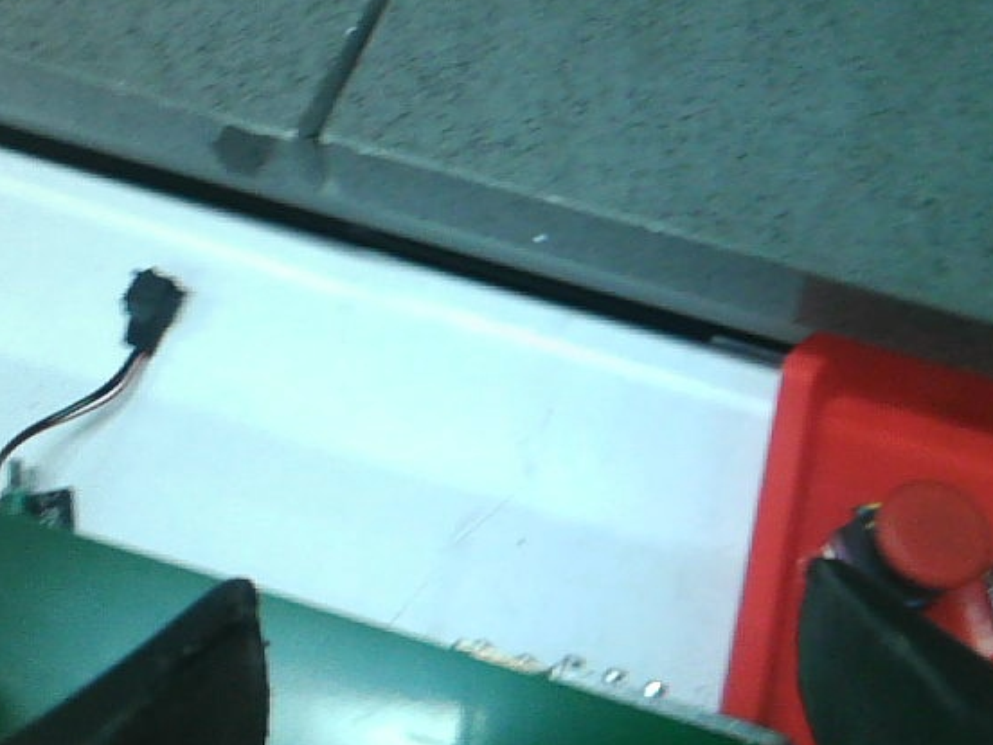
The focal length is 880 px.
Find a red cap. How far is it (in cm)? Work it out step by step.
Pixel: (934, 537)
Endpoints: (889, 564), (978, 505)
Apparent size = √((978 − 889)² + (564 − 505)²) = 107 px
True size ≈ 3.5 cm
Distance from the camera = focal length × true size ÷ apparent size = 880 × 3.5 ÷ 107 = 28.8 cm
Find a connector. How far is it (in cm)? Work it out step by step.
Pixel: (155, 297)
Endpoints: (130, 344), (165, 275)
Apparent size = √((165 − 130)² + (344 − 275)²) = 77 px
True size ≈ 3.5 cm
Distance from the camera = focal length × true size ÷ apparent size = 880 × 3.5 ÷ 77 = 40.0 cm
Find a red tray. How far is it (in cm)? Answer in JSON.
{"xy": [871, 420], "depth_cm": 39.4}
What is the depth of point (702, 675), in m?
0.353
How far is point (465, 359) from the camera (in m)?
0.412
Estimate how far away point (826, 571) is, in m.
0.107
